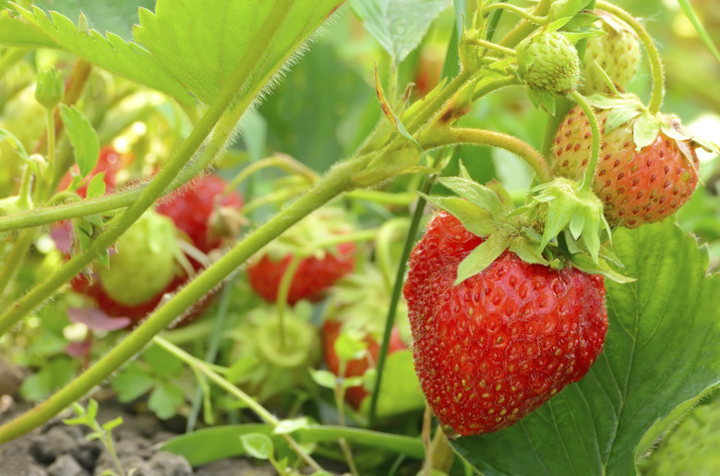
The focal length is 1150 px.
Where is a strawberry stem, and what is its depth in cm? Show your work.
Pixel: (234, 393)
Edges: (157, 336), (321, 467)
Apparent size = sqrt((321 - 157)^2 + (467 - 336)^2) = 210 px
Actual size: about 5.2 cm
Distance = focal length * actual size / apparent size = 1150 * 5.2 / 210 = 28.5 cm
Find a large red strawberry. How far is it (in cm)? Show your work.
Pixel: (496, 329)
Edges: (407, 279), (581, 377)
Apparent size = sqrt((581 - 407)^2 + (377 - 279)^2) = 200 px
Actual size: about 3.8 cm
Distance = focal length * actual size / apparent size = 1150 * 3.8 / 200 = 21.9 cm
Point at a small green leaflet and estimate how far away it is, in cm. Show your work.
Pixel: (81, 138)
Edges: (64, 104), (91, 171)
Apparent size = sqrt((91 - 64)^2 + (171 - 104)^2) = 72 px
Actual size: about 1.5 cm
Distance = focal length * actual size / apparent size = 1150 * 1.5 / 72 = 24.0 cm
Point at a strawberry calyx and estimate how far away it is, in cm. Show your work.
Pixel: (532, 226)
Edges: (426, 198), (606, 239)
Apparent size = sqrt((606 - 426)^2 + (239 - 198)^2) = 185 px
Actual size: about 3.4 cm
Distance = focal length * actual size / apparent size = 1150 * 3.4 / 185 = 21.1 cm
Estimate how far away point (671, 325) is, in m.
0.24
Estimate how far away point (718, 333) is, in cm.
23.1
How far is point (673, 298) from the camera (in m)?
0.24
